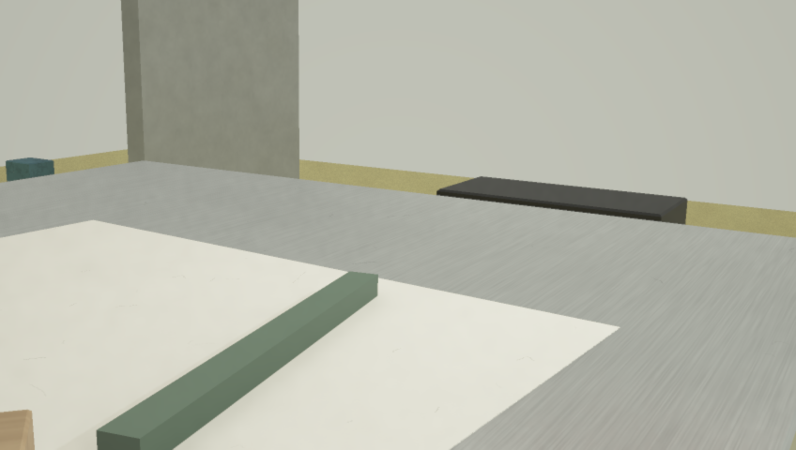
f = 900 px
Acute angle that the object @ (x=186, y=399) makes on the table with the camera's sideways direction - 70 degrees
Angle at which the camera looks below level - 12 degrees
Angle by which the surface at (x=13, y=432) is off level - 0 degrees
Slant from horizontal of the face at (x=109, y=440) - 90 degrees
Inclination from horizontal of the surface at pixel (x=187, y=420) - 90 degrees
